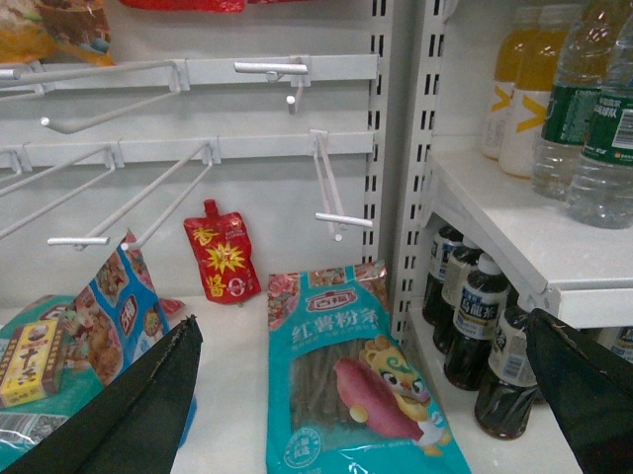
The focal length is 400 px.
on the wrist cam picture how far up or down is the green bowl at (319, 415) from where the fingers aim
not in the image

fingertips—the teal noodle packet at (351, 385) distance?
381 millimeters

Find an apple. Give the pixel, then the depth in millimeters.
apple not visible

